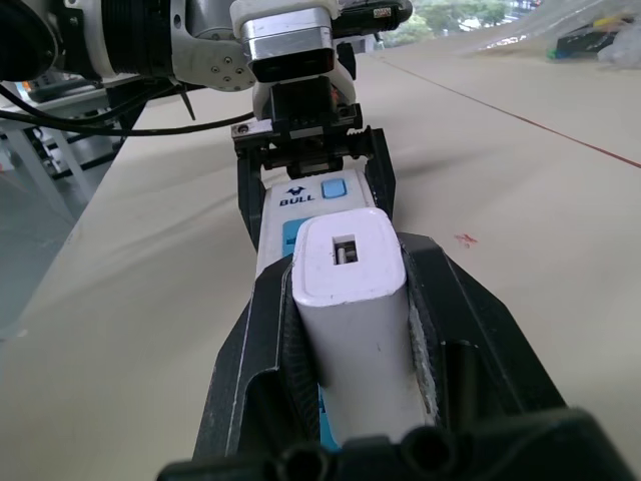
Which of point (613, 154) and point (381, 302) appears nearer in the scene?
point (381, 302)

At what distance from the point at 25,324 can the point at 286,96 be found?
0.18m

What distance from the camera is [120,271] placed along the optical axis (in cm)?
23.4

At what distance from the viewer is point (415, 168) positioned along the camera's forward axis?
0.27m

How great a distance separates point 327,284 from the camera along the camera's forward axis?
0.07 m

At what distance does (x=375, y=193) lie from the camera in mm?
203

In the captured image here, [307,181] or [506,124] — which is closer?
[307,181]

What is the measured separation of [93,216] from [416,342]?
0.30 metres

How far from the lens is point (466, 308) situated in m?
0.07

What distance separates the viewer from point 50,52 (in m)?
0.23

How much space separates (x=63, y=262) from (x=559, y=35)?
53.3 cm

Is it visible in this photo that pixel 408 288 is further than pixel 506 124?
No

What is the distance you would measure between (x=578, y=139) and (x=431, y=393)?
0.27 meters

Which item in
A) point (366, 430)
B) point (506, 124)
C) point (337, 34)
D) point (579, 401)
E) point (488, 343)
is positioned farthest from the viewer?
point (506, 124)

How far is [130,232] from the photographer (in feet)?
0.89

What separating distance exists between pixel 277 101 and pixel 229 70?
7.0 cm

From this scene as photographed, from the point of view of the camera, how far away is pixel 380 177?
20.6cm

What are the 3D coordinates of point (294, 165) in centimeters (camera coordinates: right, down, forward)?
(-1.2, -4.3, 22.9)

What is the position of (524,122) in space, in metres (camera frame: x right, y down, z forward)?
(0.163, -0.092, 0.306)

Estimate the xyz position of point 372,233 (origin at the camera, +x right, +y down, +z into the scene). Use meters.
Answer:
(0.012, -0.001, 0.087)

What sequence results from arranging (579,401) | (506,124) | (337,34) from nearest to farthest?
(579,401)
(337,34)
(506,124)

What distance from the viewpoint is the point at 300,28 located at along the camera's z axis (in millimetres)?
164

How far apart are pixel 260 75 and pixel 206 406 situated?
16.2cm
